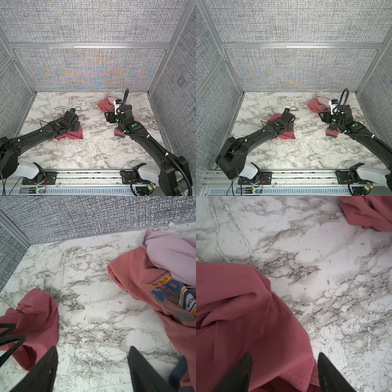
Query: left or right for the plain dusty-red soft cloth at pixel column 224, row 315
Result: left
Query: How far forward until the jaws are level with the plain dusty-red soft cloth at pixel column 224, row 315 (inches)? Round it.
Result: 3
